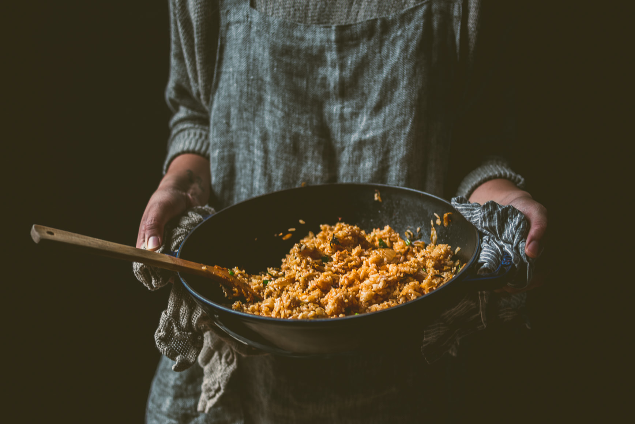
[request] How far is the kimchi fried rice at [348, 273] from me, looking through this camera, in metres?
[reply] 0.45 m, roughly.
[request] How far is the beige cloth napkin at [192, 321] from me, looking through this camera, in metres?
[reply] 0.45 m, roughly.
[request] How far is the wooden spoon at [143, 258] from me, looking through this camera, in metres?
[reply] 0.36 m, roughly.
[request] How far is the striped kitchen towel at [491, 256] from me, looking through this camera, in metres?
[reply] 0.40 m, roughly.
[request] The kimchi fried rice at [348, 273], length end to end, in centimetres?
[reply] It's about 25 cm long.
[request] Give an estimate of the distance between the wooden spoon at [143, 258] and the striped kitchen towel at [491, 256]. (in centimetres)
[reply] Straight line: 33 cm.
